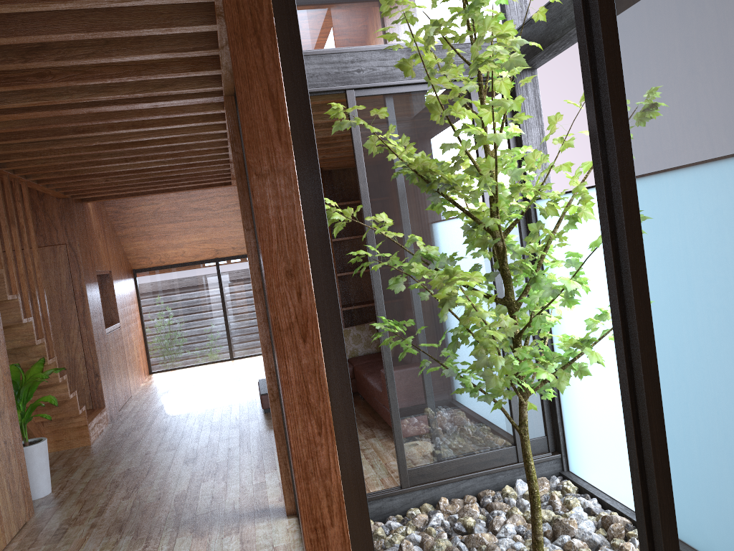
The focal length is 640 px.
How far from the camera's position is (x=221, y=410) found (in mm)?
6298

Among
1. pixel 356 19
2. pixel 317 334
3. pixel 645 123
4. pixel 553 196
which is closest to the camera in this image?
pixel 317 334

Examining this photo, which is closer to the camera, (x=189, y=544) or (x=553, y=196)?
(x=553, y=196)

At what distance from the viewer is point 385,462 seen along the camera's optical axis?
13.5ft

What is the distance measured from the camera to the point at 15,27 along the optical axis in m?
2.23

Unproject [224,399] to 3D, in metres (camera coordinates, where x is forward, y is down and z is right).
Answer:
(6.79, 1.29, -1.63)

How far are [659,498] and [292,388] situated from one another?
0.98m

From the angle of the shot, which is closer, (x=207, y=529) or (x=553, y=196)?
(x=553, y=196)

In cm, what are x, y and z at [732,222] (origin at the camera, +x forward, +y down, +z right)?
(166, -15, 93)

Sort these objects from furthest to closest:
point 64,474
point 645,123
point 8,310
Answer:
1. point 64,474
2. point 8,310
3. point 645,123

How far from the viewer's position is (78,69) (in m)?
2.79

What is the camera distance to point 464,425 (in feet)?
12.2

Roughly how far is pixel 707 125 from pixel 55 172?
4.81m

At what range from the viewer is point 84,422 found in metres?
5.65

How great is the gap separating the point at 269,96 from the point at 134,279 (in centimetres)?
858

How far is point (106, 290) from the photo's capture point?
7718mm

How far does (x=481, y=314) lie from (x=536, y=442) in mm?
1997

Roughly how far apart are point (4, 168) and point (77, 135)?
1076 mm

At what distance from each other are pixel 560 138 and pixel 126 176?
429cm

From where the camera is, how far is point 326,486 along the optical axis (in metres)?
1.41

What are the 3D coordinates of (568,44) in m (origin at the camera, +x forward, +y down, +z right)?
(3.29, -1.22, 0.99)

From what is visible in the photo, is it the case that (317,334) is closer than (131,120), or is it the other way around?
(317,334)

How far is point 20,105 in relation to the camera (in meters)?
3.02
